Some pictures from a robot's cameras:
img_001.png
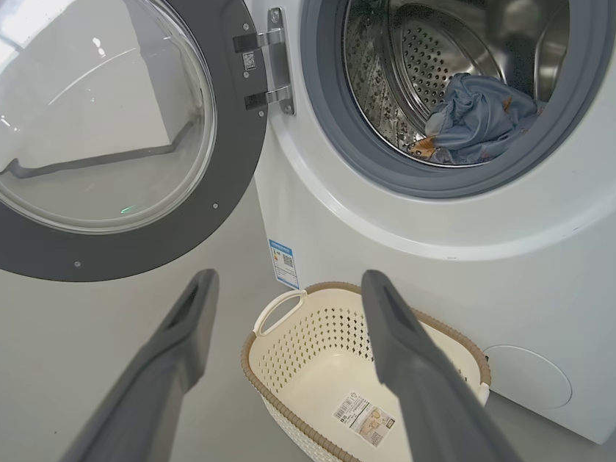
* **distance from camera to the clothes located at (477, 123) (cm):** 49.4
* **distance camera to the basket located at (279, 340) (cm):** 53.0
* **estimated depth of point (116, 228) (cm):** 43.6
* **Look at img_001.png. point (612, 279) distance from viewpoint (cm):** 34.1
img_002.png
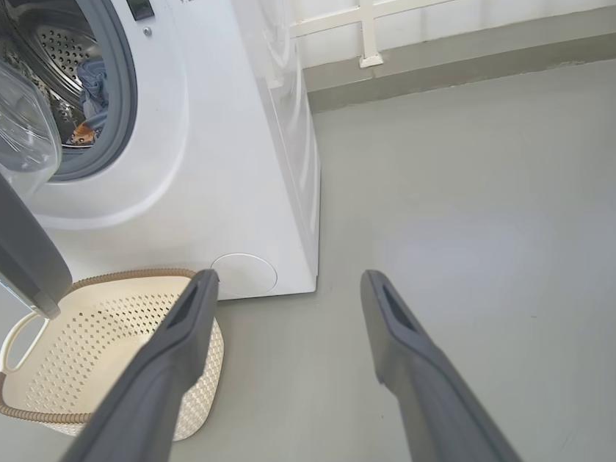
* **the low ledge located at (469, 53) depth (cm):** 104.7
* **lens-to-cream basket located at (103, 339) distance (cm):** 57.0
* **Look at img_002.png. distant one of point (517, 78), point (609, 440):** point (517, 78)
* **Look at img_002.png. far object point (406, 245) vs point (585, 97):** point (585, 97)
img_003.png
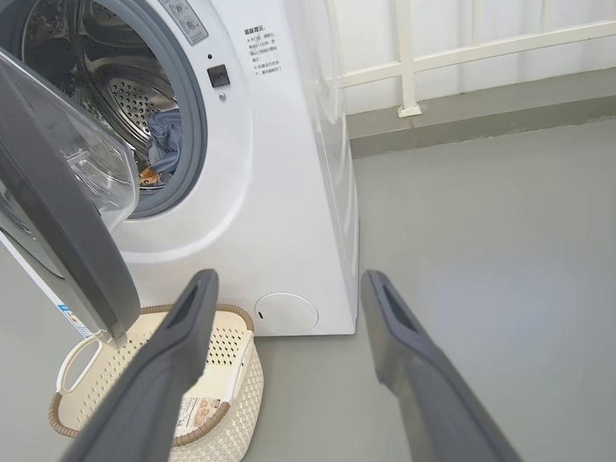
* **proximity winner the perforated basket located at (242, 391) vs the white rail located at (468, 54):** perforated basket
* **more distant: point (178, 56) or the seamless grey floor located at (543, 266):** seamless grey floor located at (543, 266)
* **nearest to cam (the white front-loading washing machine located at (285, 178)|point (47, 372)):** white front-loading washing machine located at (285, 178)
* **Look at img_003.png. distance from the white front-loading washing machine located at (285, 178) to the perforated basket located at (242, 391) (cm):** 26.3
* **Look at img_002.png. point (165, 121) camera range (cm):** 39.2
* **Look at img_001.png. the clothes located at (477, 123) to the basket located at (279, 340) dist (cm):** 40.6
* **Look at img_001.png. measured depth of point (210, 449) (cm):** 49.1
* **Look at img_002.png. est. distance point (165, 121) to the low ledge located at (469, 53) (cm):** 97.7
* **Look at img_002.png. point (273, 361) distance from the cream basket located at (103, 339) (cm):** 29.5
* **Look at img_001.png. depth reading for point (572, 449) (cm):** 45.9
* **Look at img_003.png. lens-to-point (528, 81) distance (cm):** 115.4
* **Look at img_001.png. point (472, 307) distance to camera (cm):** 46.0
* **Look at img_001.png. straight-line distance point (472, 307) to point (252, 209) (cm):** 72.4
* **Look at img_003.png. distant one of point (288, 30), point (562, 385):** point (562, 385)
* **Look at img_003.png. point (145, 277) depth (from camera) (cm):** 56.0
